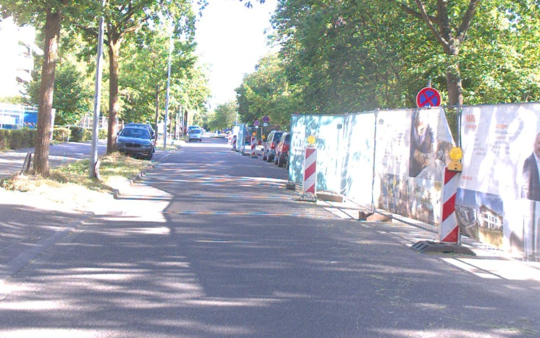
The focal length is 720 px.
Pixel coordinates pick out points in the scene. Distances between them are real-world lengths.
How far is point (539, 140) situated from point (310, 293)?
10.4 ft

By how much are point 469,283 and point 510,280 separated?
23.0 inches

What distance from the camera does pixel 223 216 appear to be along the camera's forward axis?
13061 millimetres

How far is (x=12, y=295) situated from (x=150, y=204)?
8337mm

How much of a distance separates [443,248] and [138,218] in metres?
5.18

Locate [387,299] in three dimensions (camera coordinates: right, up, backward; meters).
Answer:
(1.10, -1.15, -6.85)

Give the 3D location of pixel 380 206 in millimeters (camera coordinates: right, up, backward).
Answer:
(2048, -657, -13540)

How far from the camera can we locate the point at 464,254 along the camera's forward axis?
1007 centimetres

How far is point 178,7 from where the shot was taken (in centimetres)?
2990

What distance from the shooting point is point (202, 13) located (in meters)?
26.2

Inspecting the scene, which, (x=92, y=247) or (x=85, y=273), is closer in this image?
(x=85, y=273)

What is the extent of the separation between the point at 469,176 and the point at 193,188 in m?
10.6

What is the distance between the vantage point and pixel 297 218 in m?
13.1

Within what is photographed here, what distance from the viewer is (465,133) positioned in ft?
33.2

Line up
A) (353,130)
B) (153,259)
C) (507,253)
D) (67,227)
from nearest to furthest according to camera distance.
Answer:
1. (153,259)
2. (507,253)
3. (67,227)
4. (353,130)

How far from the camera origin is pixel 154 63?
5564 cm

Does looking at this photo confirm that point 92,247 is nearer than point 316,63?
Yes

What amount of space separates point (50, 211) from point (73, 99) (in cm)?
3955

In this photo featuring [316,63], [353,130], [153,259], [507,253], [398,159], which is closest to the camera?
[153,259]

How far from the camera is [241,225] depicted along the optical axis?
467 inches

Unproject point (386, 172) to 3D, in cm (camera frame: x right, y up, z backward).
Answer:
(211, -6, -1323)

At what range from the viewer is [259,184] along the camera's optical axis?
68.4 feet

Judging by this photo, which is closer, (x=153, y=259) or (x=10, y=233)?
(x=153, y=259)
